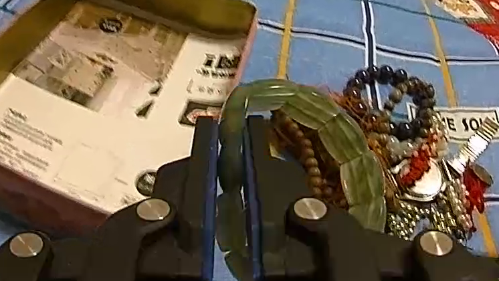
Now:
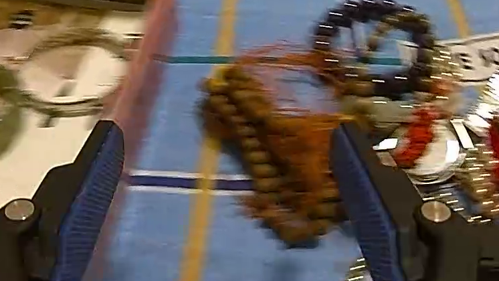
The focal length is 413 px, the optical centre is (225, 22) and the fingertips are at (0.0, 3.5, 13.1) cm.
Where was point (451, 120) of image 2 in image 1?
[440, 159]
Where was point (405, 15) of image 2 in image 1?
[413, 83]
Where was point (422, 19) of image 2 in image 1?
[429, 88]
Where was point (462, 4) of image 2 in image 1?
[453, 83]
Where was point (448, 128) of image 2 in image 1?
[437, 164]
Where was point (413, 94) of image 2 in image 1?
[415, 139]
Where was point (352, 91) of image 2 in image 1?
[375, 129]
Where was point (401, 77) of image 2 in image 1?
[408, 126]
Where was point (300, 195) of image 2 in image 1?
[340, 191]
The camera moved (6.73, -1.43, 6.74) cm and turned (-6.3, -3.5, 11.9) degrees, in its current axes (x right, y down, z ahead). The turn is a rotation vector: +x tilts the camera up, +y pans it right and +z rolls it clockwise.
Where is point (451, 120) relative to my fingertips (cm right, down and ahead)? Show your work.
Same point in image 1: (440, 159)
Lens distortion: too large to triangulate
Depth by eye ≈ 18.3 cm
Right of the camera ≈ 11.5 cm
Down from the camera ≈ 5.0 cm
From the fingertips = (right, down, depth) − fingertips = (11.5, 5.0, 18.3) − (0.0, 3.5, 13.1) = (11.5, 1.5, 5.2) cm
Between the fingers? no
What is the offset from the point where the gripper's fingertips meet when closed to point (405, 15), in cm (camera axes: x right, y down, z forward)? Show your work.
Same point in image 1: (413, 83)
Lens distortion: too large to triangulate
Depth by eye ≈ 24.5 cm
Right of the camera ≈ 11.5 cm
Down from the camera ≈ -0.4 cm
From the fingertips = (right, down, depth) − fingertips = (11.5, -0.4, 24.5) − (0.0, 3.5, 13.1) = (11.5, -3.9, 11.4) cm
Between the fingers? no
